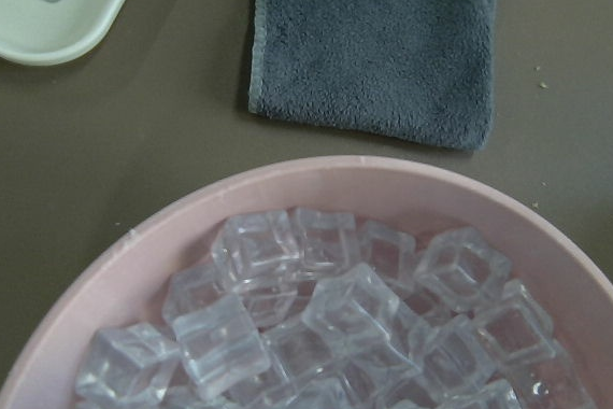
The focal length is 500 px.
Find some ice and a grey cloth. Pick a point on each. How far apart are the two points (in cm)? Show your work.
Ice: pixel (128, 366), depth ≈ 16.3 cm
Grey cloth: pixel (374, 53), depth ≈ 25.0 cm
Difference in the image plane ≈ 16.1 cm
Depth difference = 25.0 - 16.3 = 8.7 cm
Straight-line distance = sqrt(difference in the image plane^2 + depth difference^2) = sqrt(16.1^2 + 8.7^2) = 18.3 cm
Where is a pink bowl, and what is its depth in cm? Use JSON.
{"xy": [417, 198], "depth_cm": 17.5}
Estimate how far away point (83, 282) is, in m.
0.15
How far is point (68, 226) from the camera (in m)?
0.23
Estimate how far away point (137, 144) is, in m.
0.23
